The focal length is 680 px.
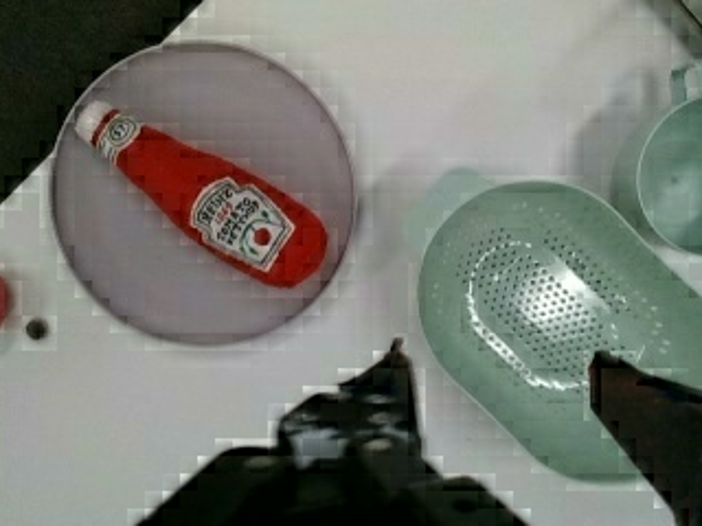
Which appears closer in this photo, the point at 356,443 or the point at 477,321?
the point at 356,443

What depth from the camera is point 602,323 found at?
53.6 cm

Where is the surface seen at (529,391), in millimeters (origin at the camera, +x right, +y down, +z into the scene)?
(143, 103, 538)

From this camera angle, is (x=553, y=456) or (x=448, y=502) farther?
(x=553, y=456)

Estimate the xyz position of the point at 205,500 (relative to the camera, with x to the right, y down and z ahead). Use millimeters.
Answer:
(-20, 33, 95)

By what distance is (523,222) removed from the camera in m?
0.526

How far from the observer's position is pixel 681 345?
0.511m

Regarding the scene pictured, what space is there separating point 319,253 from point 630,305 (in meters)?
0.247

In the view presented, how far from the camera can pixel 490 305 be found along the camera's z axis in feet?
1.780

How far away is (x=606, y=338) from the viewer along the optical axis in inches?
21.16

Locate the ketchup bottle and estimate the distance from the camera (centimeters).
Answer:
(205, 207), 52.0 centimeters

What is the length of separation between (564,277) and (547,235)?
38 millimetres

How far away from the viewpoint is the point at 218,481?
100 mm

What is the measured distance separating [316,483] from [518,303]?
0.455m

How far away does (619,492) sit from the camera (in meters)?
0.577

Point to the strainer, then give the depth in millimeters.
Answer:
[569,318], 539 millimeters

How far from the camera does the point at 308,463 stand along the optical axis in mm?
113

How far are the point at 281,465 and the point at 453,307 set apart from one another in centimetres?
43.9
